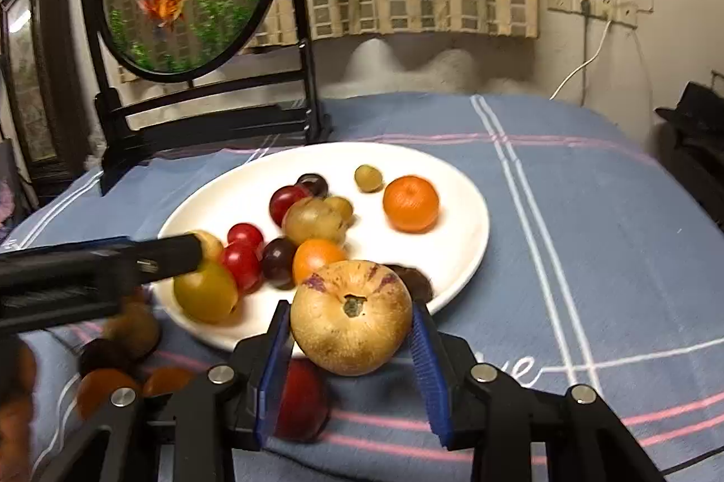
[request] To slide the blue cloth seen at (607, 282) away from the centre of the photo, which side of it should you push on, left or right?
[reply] left
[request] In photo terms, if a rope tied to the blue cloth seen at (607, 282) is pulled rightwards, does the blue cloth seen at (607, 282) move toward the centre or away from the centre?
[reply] away from the centre
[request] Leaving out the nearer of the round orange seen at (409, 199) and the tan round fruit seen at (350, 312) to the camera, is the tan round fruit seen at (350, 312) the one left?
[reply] no
